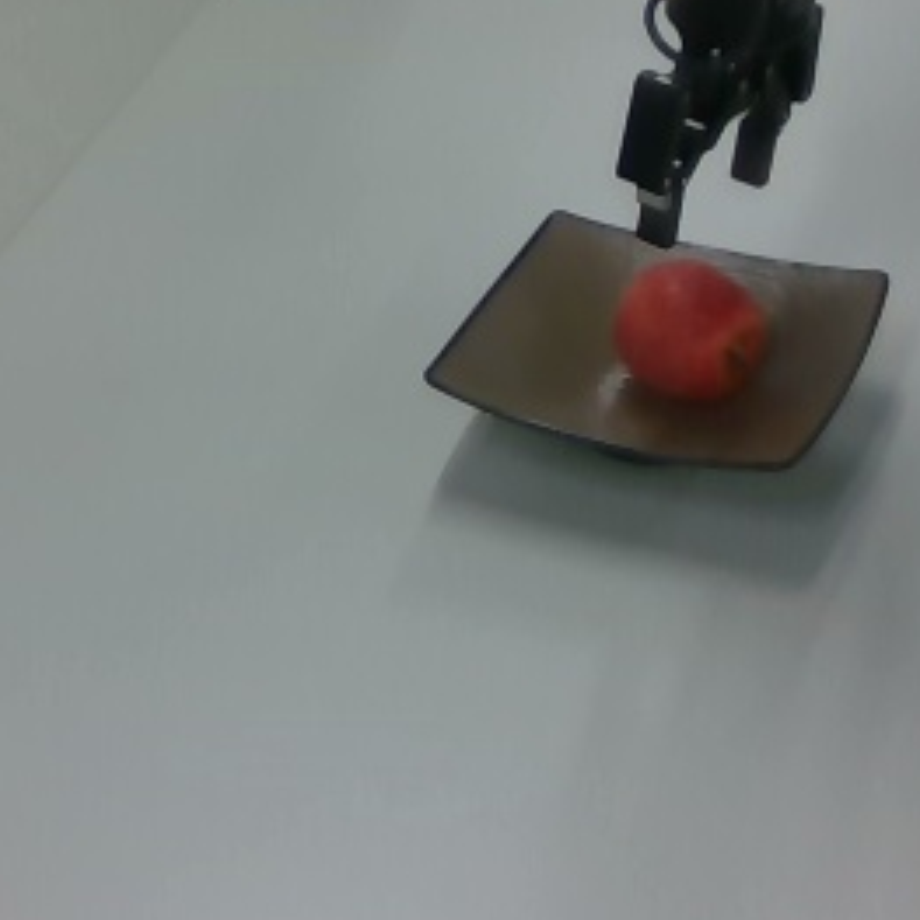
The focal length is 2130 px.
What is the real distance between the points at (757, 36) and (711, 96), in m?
0.041
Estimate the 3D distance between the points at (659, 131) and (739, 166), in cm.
13.5
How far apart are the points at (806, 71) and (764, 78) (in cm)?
5.9
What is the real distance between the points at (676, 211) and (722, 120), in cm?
5.3
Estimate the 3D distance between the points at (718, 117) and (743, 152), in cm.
9.8
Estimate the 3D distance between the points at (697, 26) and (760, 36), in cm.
3.2
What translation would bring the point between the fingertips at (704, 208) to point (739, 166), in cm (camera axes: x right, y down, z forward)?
2.6, -2.7, 2.4
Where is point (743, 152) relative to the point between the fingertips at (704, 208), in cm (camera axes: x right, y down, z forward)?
2.6, -3.4, 1.8
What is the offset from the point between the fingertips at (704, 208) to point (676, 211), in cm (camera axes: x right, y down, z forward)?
-2.7, 0.7, -4.8
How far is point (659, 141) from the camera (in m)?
1.096
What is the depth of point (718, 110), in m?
1.113
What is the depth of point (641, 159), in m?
1.121
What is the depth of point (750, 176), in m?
1.207
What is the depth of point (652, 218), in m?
1.141
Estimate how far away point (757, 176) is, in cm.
120.3
